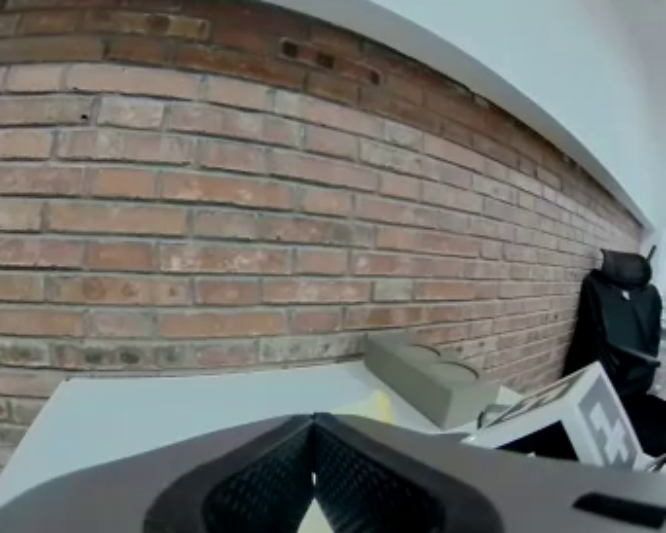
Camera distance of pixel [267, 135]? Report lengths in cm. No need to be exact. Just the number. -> 48
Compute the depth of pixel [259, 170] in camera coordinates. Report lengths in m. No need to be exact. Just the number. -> 0.48
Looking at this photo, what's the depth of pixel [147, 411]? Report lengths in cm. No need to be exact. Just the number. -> 34
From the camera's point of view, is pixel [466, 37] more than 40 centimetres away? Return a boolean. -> true
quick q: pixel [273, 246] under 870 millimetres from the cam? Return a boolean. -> true
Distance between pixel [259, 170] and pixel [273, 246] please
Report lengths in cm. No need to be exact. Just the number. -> 13
